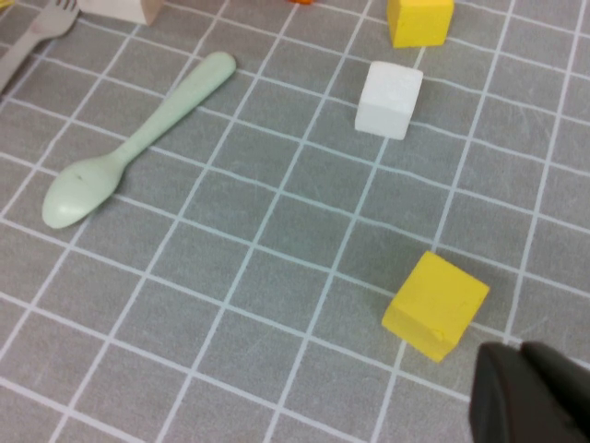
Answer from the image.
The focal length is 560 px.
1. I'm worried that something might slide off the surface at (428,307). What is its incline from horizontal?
1°
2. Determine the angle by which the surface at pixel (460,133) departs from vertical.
90°
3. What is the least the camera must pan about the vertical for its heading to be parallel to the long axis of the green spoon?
39°
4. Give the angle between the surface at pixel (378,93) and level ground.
6°
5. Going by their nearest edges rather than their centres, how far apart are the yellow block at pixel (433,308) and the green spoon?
6.5 inches
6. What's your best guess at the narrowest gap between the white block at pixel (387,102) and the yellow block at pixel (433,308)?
3.6 inches
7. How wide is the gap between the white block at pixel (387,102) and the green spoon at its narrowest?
3.4 inches
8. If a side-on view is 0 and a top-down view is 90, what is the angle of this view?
62°
